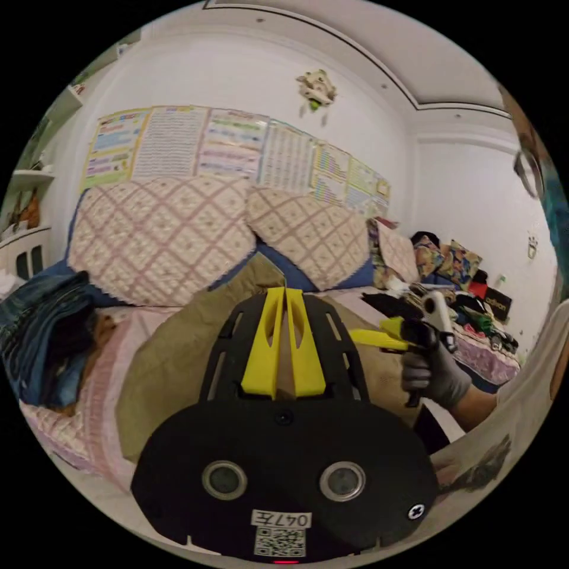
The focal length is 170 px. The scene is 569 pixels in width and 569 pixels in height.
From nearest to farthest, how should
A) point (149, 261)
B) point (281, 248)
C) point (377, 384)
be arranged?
point (377, 384), point (149, 261), point (281, 248)

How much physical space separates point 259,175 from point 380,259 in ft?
8.980

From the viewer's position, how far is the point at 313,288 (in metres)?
2.133

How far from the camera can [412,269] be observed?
3.508 meters

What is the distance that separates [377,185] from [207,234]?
4.306m

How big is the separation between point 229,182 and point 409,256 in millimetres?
4306

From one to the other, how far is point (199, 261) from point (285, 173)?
85.72 inches

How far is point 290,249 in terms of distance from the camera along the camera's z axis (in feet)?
6.425

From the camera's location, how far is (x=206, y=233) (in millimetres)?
1493

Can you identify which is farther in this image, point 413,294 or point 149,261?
point 413,294

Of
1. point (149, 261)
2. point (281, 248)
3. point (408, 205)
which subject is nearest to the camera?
point (149, 261)

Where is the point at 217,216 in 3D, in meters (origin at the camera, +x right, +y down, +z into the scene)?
(-0.711, -0.767, 1.547)

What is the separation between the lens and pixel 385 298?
7.637 ft

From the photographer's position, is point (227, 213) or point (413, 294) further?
point (413, 294)

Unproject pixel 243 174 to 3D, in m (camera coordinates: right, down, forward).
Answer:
(-0.680, -1.822, 2.214)

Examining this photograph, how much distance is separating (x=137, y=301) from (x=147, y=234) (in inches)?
25.14

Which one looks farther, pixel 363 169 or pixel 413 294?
pixel 363 169

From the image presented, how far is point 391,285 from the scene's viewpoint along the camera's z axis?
284.6 cm

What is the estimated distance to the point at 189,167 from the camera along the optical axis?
1.821m

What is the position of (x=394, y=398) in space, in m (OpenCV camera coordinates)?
(0.654, 0.656, 0.755)

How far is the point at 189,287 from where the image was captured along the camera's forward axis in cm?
141.3

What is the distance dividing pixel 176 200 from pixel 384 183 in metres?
4.825

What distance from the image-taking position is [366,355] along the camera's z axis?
1147 mm
